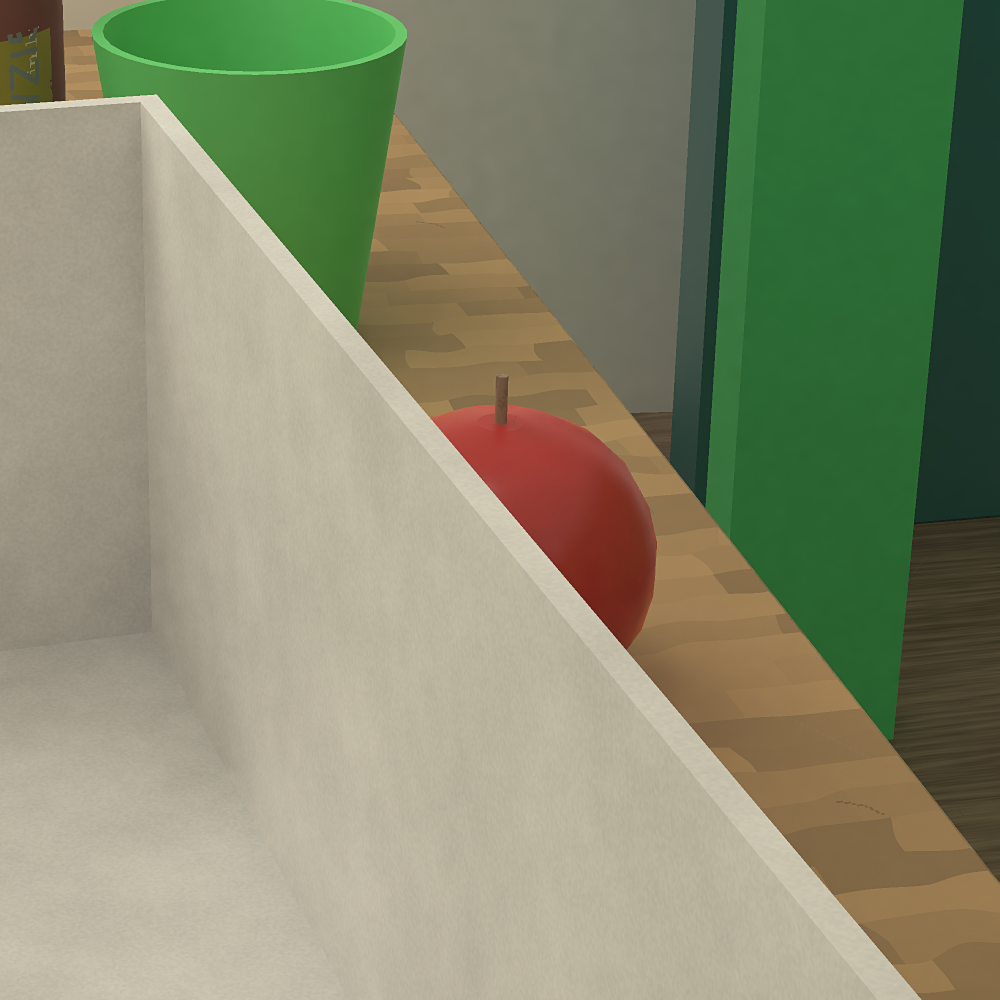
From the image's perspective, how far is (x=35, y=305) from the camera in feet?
1.92

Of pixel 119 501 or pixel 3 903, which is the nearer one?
pixel 3 903

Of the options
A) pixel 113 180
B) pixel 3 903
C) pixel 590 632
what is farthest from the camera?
pixel 113 180

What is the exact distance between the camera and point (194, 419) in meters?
0.56

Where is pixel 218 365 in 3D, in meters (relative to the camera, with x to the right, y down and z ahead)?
(-0.052, -0.025, 0.539)

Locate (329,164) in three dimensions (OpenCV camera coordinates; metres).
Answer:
(-0.044, -0.086, 0.752)

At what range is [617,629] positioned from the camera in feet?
1.91

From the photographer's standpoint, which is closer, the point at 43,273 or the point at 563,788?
the point at 563,788

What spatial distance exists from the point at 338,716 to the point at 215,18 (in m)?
0.36

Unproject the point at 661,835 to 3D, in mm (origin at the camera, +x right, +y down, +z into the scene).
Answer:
(19, 40, 350)

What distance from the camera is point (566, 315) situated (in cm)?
288.3

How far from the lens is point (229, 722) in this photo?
0.56m

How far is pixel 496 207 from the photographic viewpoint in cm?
282.7

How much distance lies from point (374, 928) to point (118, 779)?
104mm

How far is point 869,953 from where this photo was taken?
0.30 m

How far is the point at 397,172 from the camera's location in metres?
0.93

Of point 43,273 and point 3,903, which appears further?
point 43,273

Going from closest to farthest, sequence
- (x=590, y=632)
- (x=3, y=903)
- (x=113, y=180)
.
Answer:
(x=590, y=632) → (x=3, y=903) → (x=113, y=180)

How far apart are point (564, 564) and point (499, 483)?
0.02 m

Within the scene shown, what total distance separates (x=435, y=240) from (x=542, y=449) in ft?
0.98

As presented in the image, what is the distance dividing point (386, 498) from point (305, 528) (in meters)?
0.05

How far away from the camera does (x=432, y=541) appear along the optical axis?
42.5 cm
